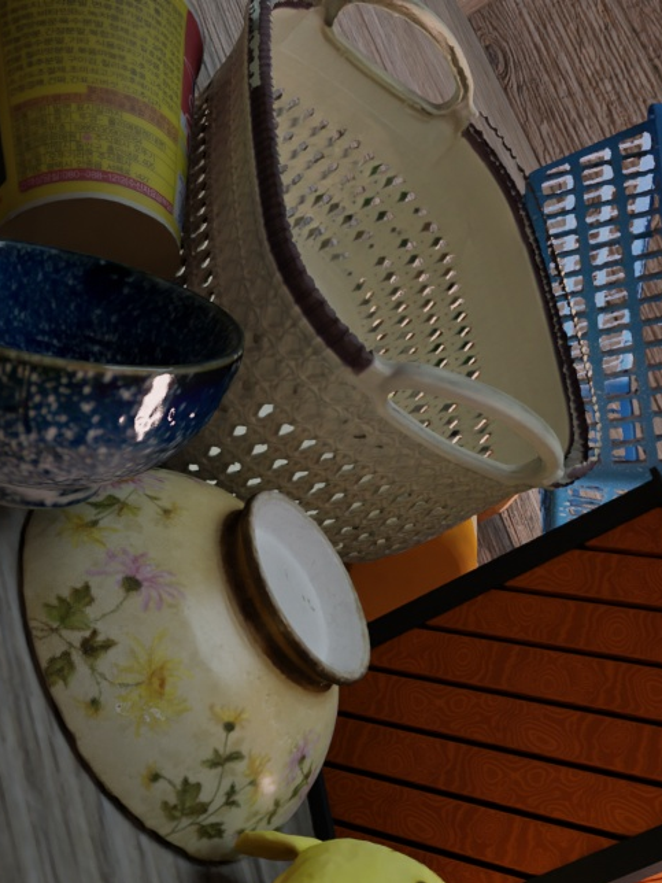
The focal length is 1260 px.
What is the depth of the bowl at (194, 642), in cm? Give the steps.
Opposite edges: (197, 479), (197, 860)
Physical span: about 13.0 cm
Apparent span = 860 - 479 = 381 px
Depth = focal length * physical span / apparent span = 1260 * 13.0 / 381 = 43.0 cm
